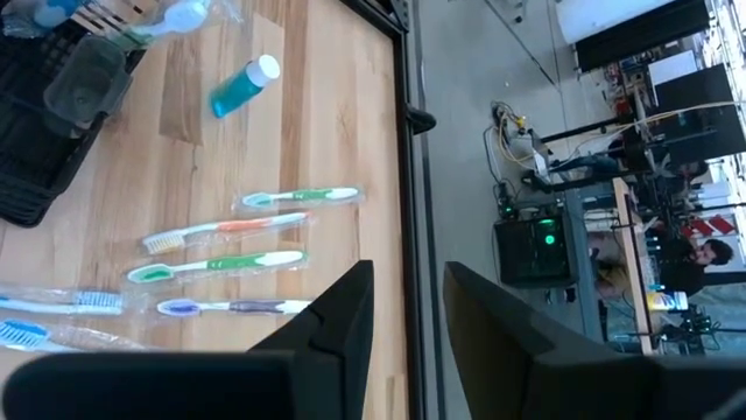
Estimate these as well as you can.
To aim the arm at the big white cap, jog it 107 mm left and 56 mm up.
Taken left-right from the claw, the toothbrush @ (x=152, y=273) is located 192 mm left.
Ignoring sideways offset, the toothbrush @ (x=152, y=273) is ahead of the fingertips along the gripper's pointing direction by 176 mm.
